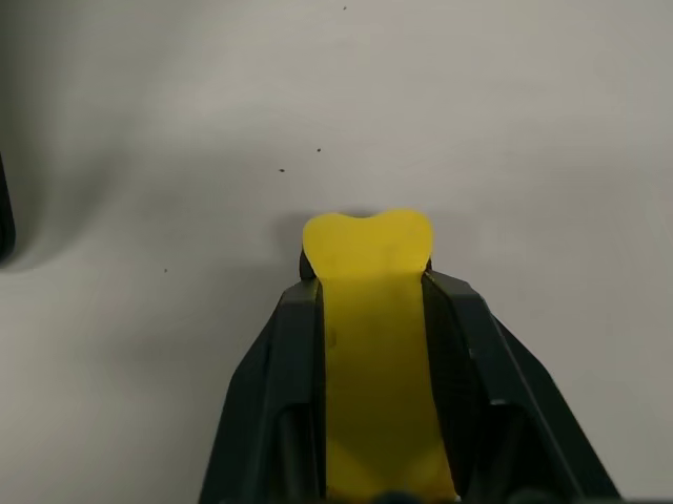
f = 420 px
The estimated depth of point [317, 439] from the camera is six centimetres.
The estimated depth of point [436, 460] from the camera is eight centimetres.
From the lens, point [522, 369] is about six centimetres away.
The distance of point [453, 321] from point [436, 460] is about three centimetres.
